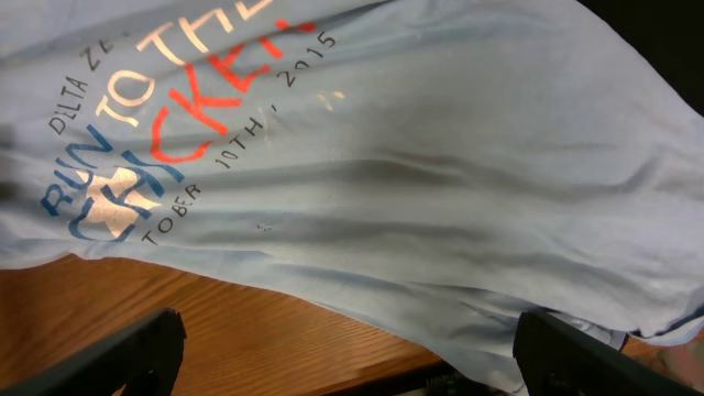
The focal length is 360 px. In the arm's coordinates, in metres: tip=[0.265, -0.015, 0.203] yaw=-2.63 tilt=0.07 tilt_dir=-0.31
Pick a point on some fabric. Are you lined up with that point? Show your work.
Fabric: at (414, 161)
Spot straight below the gripper: (362, 143)
Error right in the image ≈ 0.042 m
Error up in the image ≈ -0.015 m
Image right, in the arm's axes = (cos(yaw), sin(yaw)) = (cos(-2.63), sin(-2.63)) = (-0.872, -0.490)
Image up, in the arm's axes = (-sin(yaw), cos(yaw)) = (0.490, -0.872)
Move = error right * image right + error up * image up = 0.042 * (-0.872, -0.490) + (-0.015) * (0.490, -0.872) = (-0.044, -0.008) m
Target = tip + move = (0.265, -0.015) + (-0.044, -0.008) = (0.221, -0.023) m
Length of the move = sqrt((-0.044)^2 + (-0.008)^2) = 0.045 m
Lined up (within 0.02 m)? 0.045 >= 0.02, so no
